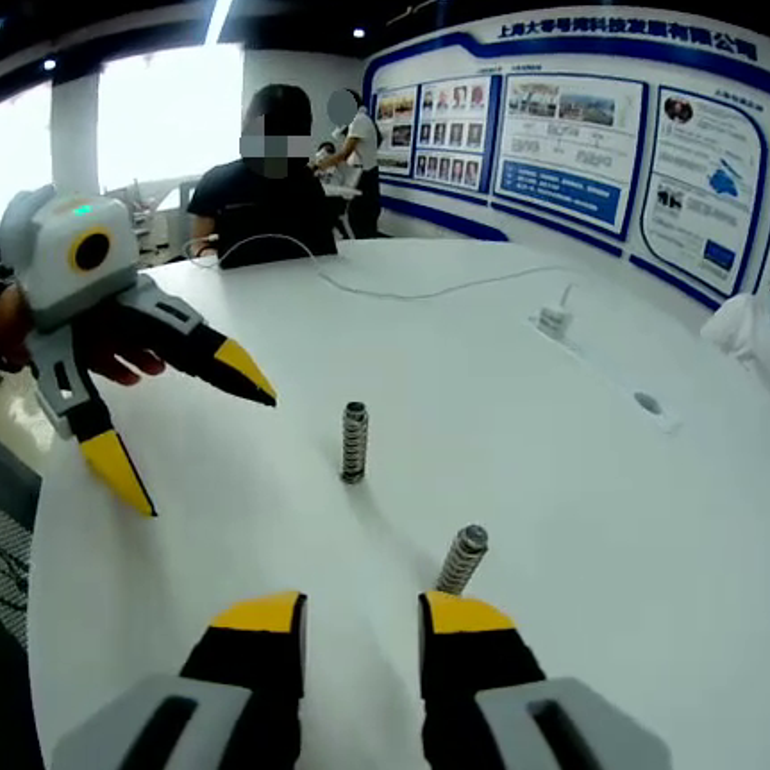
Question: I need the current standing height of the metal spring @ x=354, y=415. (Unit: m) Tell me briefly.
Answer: It's 0.057 metres tall.

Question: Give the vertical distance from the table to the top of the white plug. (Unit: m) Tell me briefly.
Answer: It reaches 0.040 metres.

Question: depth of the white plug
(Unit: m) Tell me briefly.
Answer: The depth is 0.440 metres.

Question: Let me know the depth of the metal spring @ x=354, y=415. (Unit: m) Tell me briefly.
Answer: Estimated at 0.213 metres.

